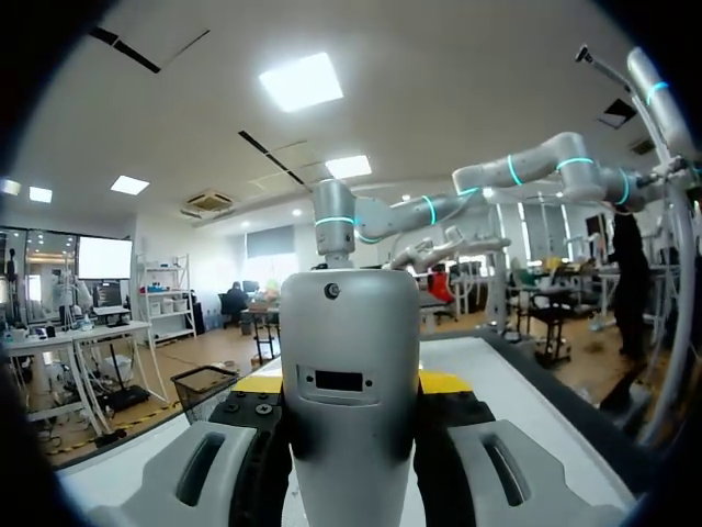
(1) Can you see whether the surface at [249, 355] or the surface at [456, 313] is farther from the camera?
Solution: the surface at [456, 313]
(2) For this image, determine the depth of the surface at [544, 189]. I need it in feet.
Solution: 11.2 feet
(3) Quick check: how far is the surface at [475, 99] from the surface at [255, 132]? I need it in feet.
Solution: 7.8 feet
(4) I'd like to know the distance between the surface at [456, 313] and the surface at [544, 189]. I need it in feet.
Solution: 10.8 feet
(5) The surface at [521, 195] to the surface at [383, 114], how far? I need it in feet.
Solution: 11.5 feet
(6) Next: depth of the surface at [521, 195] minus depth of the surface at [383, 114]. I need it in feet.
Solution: 5.3 feet
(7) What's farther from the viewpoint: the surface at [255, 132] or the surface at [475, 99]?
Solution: the surface at [255, 132]
